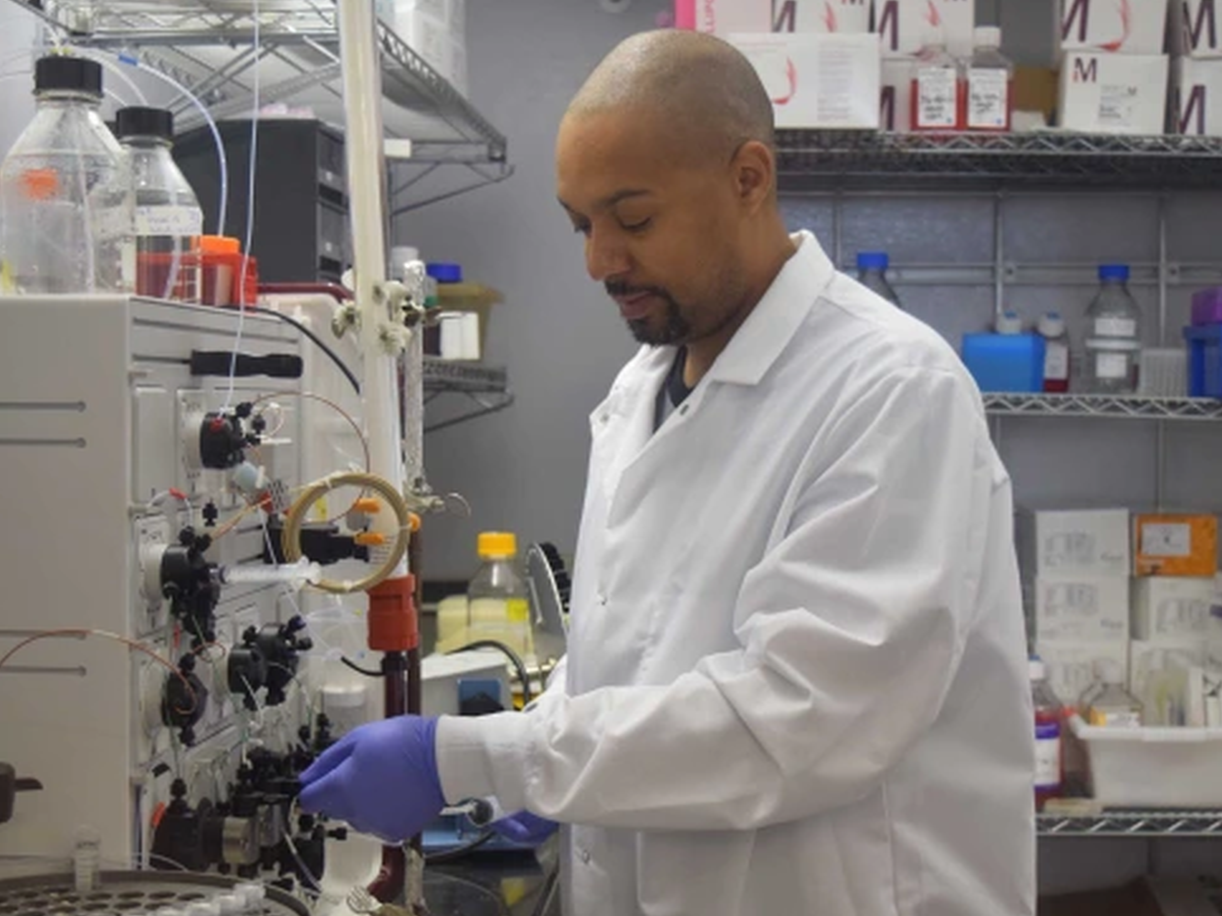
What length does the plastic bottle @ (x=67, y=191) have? 0.24 meters
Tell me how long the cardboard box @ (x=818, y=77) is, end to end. 0.25 meters
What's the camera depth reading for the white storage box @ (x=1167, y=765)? 3.66 meters
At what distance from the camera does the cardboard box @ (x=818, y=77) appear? 3.55 meters
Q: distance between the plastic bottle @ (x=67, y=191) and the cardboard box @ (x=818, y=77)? 1.56 meters
